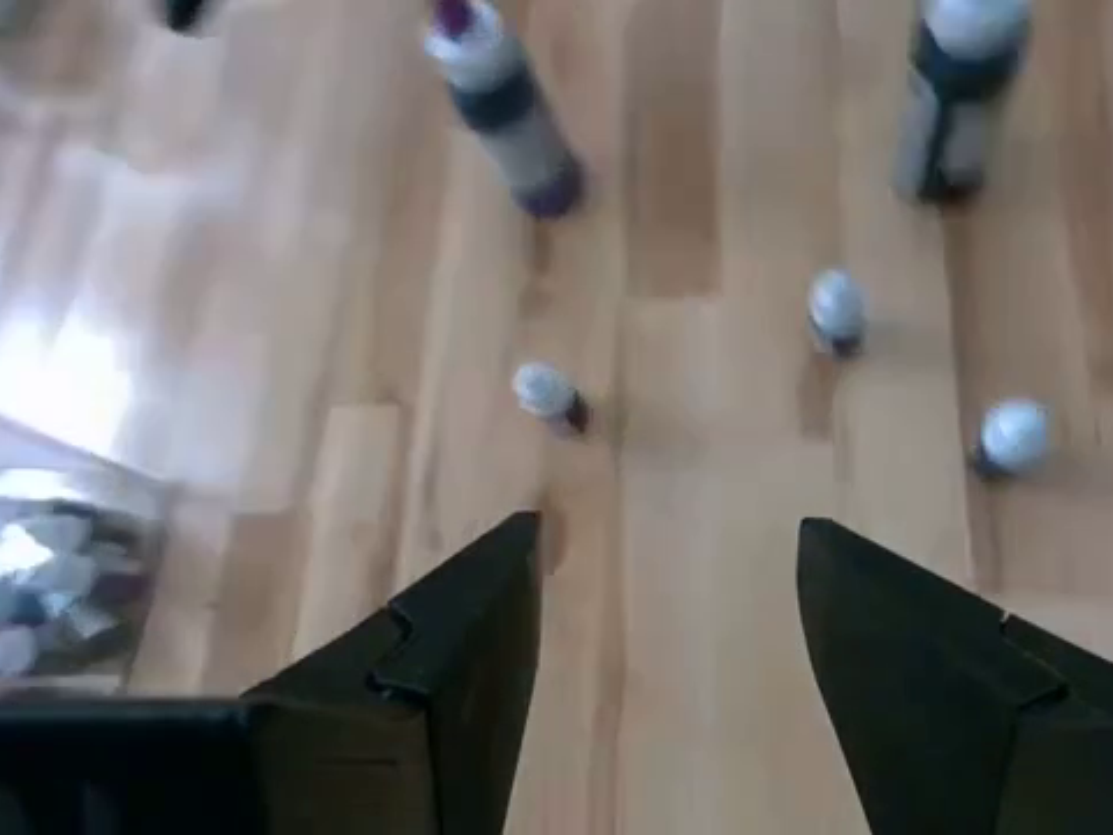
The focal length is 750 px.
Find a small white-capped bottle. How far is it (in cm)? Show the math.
Position in the image: (838, 300)
Opposite edges: (808, 313), (866, 313)
Size in pixels = 866 − 808 = 58 px
Actual size ≈ 1.9 cm
Depth = focal length × actual size ÷ size in pixels = 750 × 1.9 ÷ 58 = 24.6 cm
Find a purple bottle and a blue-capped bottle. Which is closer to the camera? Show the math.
Purple bottle: pixel (504, 112), depth ≈ 28.2 cm
Blue-capped bottle: pixel (968, 54), depth ≈ 22.5 cm
Depths: 22.5 < 28.2
Answer: blue-capped bottle
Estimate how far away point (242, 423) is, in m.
0.35
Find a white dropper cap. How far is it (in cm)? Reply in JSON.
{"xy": [1014, 430], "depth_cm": 22.7}
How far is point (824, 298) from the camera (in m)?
0.25
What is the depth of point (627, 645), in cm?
28.0
